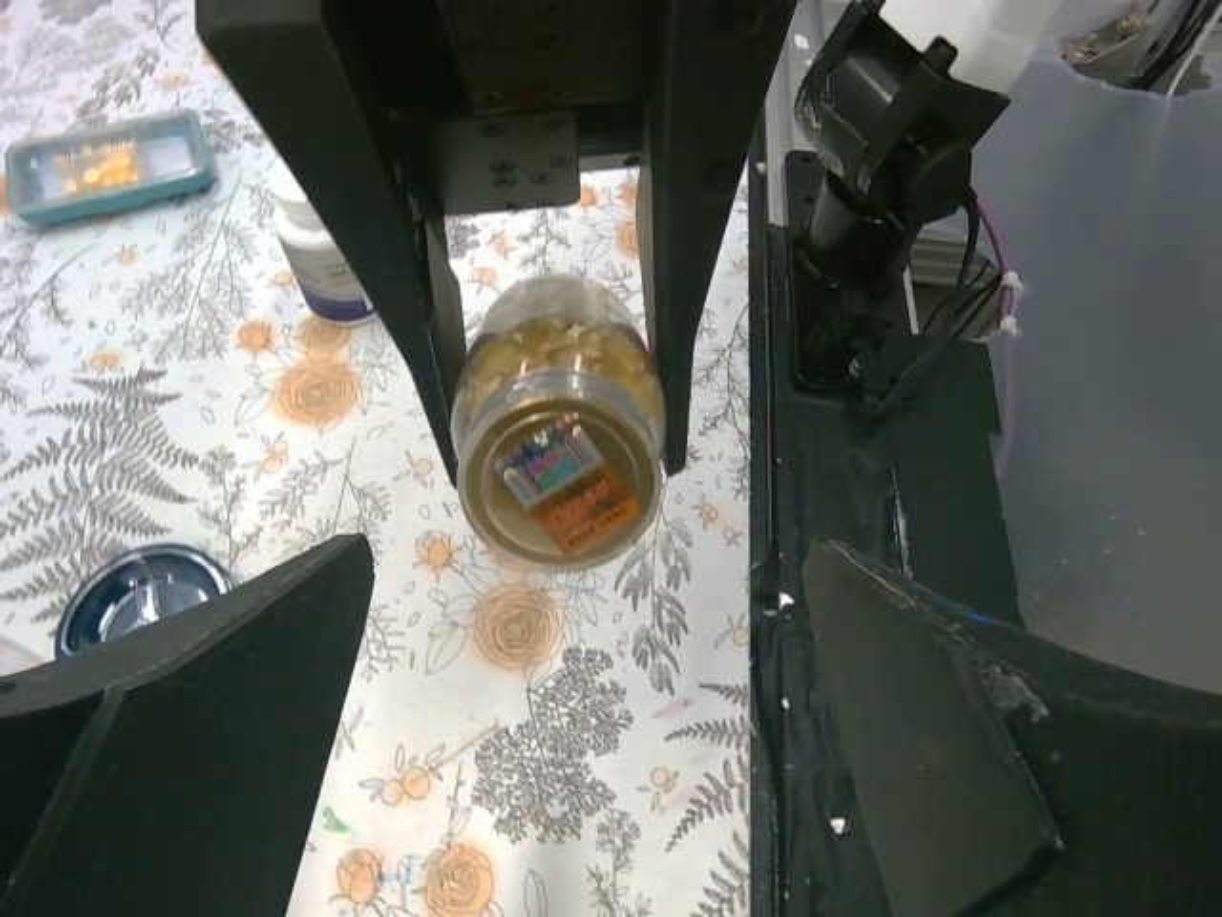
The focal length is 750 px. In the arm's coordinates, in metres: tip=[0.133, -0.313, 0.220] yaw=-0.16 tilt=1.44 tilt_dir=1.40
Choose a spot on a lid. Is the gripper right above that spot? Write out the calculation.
Lid: pixel (149, 583)
Where the gripper would land: (589, 555)
Error right in the image ≈ -0.191 m
Error up in the image ≈ 0.068 m, ignoring height (the point only appears below the landing spot because of the viewpoint)
Image right, in the arm's axes = (cos(yaw), sin(yaw)) = (cos(-0.16), sin(-0.16)) = (0.987, -0.159)
Image up, in the arm's axes = (-sin(yaw), cos(yaw)) = (0.159, 0.987)
Move = error right × image right + error up × image up = -0.191 × (0.987, -0.159) + 0.068 × (0.159, 0.987) = (-0.178, 0.097) m
Goal = tip + move = (0.133, -0.313) + (-0.178, 0.097) = (-0.045, -0.216) m
Length of the move = √((-0.178)² + 0.097²) = 0.203 m
Lined up (within 0.02 m)? 0.203 ≥ 0.02, so no
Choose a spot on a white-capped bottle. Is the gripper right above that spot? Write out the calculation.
White-capped bottle: pixel (333, 295)
Where the gripper would land: (589, 555)
Error right in the image ≈ -0.134 m
Error up in the image ≈ 0.227 m
Image right, in the arm's axes = (cos(yaw), sin(yaw)) = (cos(-0.16), sin(-0.16)) = (0.987, -0.159)
Image up, in the arm's axes = (-sin(yaw), cos(yaw)) = (0.159, 0.987)
Move = error right × image right + error up × image up = -0.134 × (0.987, -0.159) + 0.227 × (0.159, 0.987) = (-0.096, 0.245) m
Goal = tip + move = (0.133, -0.313) + (-0.096, 0.245) = (0.037, -0.068) m
Length of the move = √((-0.096)² + 0.245²) = 0.263 m
Lined up (within 0.02 m)? 0.263 ≥ 0.02, so no
